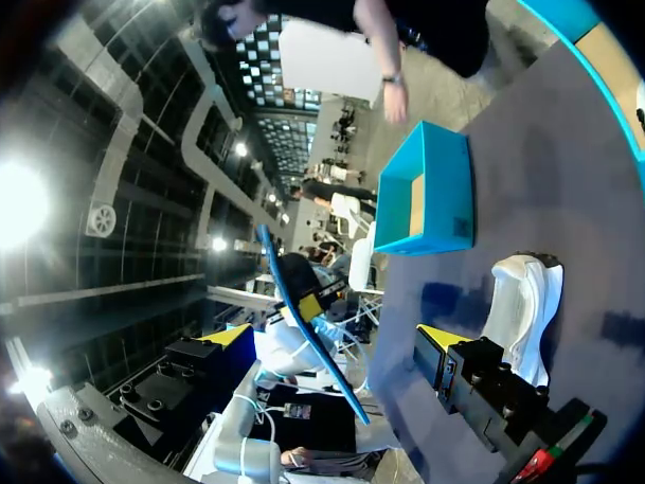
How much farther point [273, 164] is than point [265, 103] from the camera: one hundred seventy-eight centimetres.
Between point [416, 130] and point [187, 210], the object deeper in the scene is point [187, 210].
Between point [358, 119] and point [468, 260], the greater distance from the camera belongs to point [358, 119].
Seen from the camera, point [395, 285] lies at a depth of eighty-six centimetres.
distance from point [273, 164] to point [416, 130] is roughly eight hundred forty-one centimetres
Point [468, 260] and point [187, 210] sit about six hundred forty-three centimetres from each other.
